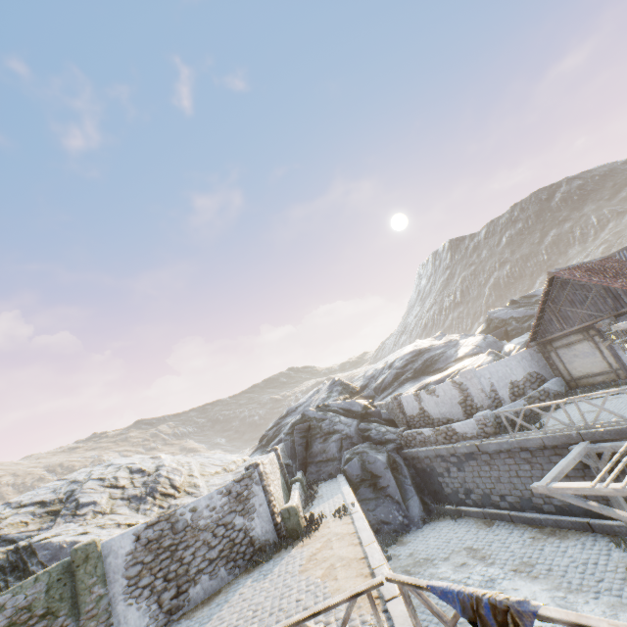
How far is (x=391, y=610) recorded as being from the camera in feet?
20.1

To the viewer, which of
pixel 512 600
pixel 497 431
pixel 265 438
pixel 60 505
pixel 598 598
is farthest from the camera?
pixel 265 438

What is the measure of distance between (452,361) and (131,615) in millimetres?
27141

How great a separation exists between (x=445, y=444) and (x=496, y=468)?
9.50 ft

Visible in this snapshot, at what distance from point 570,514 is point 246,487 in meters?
12.5

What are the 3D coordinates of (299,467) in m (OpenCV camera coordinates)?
(-1.01, 11.01, 22.36)

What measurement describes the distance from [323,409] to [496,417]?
12440 millimetres

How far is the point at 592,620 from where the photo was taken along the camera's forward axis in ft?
10.6

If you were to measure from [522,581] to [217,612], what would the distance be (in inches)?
384

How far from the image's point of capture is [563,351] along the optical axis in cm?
1650

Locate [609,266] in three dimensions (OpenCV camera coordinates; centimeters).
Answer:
(1583, -249, 1675)

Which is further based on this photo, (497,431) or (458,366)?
(458,366)

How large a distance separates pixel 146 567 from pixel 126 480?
10.2 m

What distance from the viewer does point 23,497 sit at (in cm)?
1800

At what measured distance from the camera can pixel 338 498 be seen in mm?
15430

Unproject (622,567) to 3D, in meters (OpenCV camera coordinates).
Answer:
(9.14, 7.51, 9.27)

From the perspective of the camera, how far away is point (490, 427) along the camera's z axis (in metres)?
14.5

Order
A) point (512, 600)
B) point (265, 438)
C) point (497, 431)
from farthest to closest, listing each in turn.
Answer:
1. point (265, 438)
2. point (497, 431)
3. point (512, 600)

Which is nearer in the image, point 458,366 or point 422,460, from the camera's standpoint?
point 422,460

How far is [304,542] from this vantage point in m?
11.7

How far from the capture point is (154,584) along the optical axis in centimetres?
996

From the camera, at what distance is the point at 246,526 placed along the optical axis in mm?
12078

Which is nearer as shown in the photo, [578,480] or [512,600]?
[512,600]
